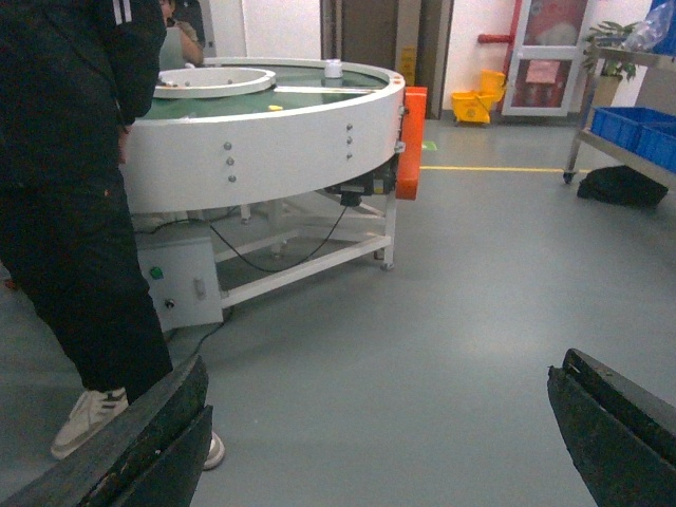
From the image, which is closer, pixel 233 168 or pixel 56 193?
pixel 56 193

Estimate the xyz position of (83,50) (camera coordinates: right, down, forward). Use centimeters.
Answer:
(-51.3, -41.9, 82.4)

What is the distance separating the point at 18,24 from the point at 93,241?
405mm

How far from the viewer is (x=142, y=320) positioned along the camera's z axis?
1032 mm

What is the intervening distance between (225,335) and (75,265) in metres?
0.76

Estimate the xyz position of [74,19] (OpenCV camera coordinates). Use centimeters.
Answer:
(-52.0, -46.8, 80.7)

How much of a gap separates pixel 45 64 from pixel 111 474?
3.177 feet

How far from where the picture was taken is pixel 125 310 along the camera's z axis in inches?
38.88

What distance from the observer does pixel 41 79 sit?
30.84 inches

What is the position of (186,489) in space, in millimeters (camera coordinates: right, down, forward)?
(-34, 48, 91)

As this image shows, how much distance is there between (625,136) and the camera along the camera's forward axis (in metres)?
2.46

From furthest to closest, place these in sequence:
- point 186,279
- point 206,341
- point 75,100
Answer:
point 206,341
point 186,279
point 75,100

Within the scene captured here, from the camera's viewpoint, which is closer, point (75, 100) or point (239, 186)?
point (75, 100)

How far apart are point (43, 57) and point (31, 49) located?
0.066 ft

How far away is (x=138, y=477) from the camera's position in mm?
73

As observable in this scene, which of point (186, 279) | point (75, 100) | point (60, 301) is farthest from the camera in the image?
point (186, 279)

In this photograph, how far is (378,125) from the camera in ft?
4.62

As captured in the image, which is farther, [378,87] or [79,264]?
[378,87]

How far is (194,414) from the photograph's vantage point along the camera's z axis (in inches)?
3.57

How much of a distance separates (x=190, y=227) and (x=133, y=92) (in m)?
0.47

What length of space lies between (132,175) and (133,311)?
34.0 cm

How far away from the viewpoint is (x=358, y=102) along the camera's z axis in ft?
4.25

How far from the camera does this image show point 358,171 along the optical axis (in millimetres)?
1389
